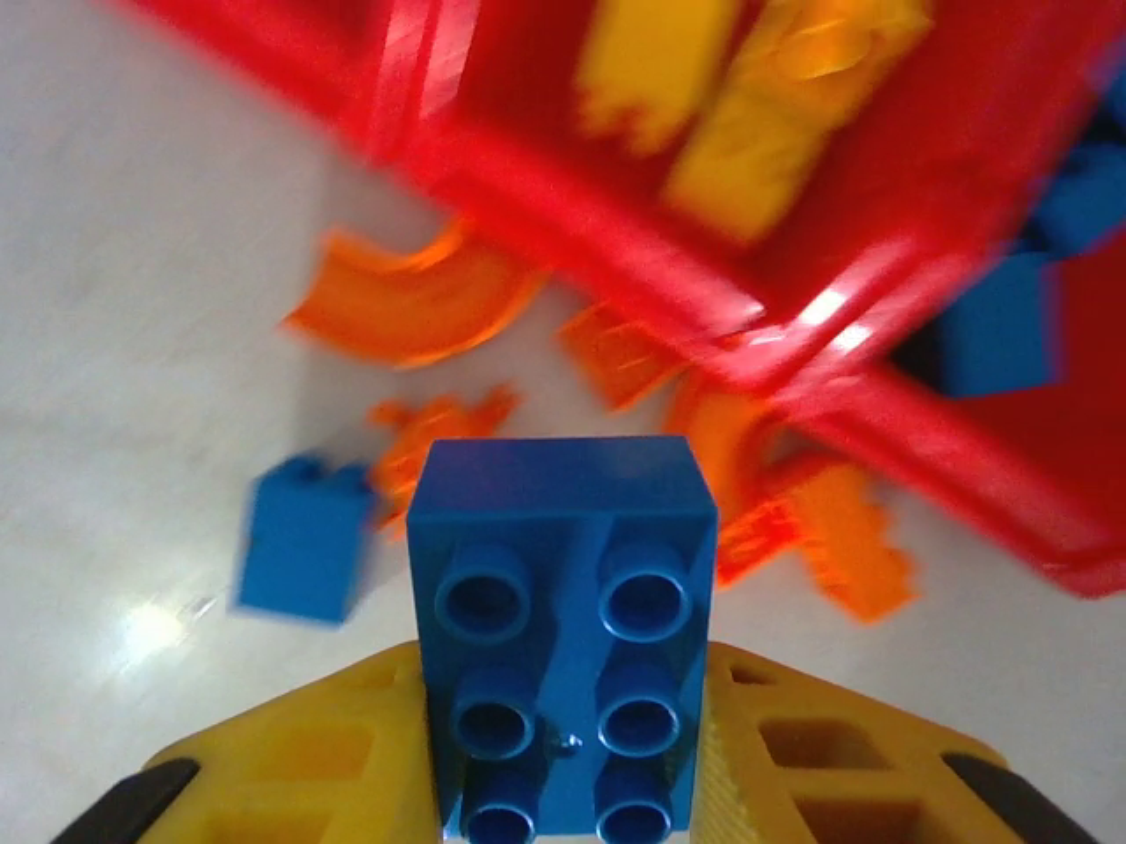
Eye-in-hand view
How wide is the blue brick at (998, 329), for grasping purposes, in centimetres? 3.5 centimeters wide.
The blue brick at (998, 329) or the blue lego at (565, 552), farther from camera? The blue brick, by depth.
